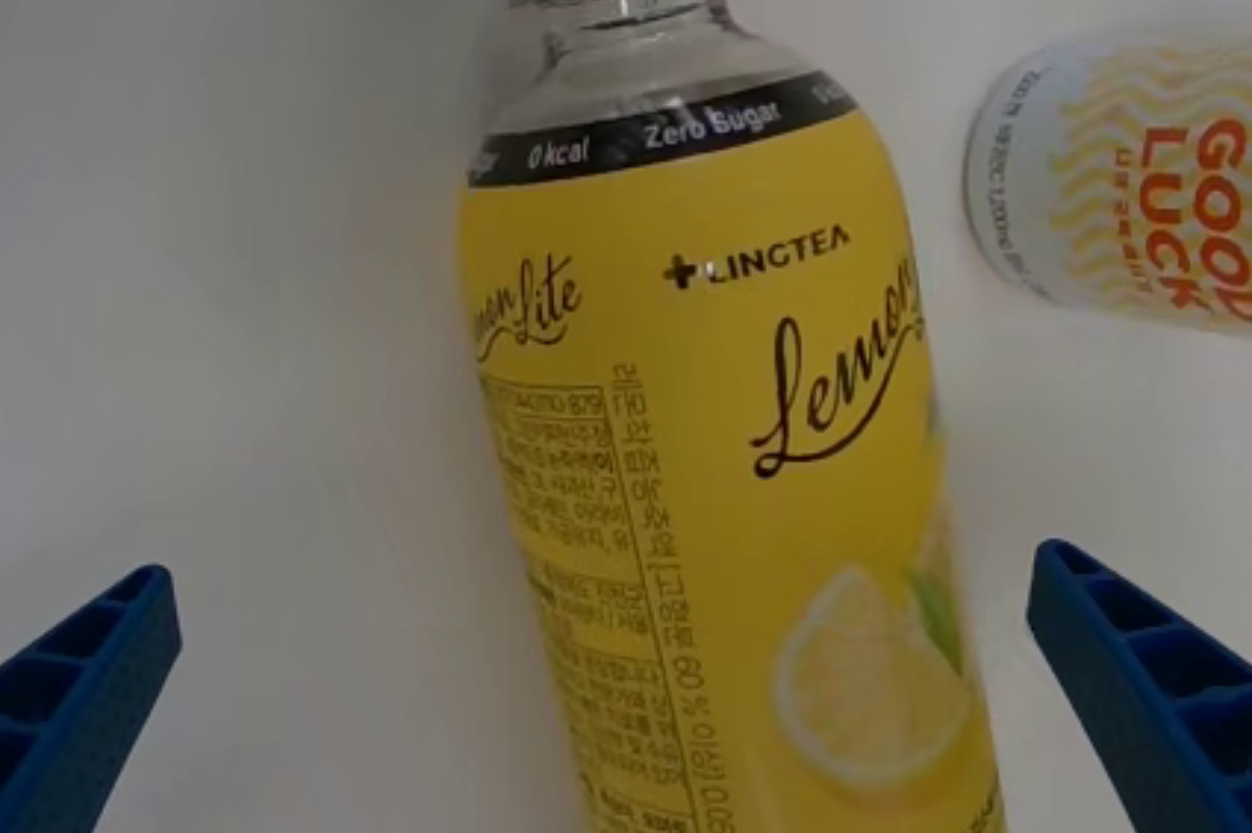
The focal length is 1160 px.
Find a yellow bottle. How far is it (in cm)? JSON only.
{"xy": [726, 578], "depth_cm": 14.1}
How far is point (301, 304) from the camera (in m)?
0.177
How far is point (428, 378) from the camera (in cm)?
18.6
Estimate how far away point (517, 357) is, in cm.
14.6
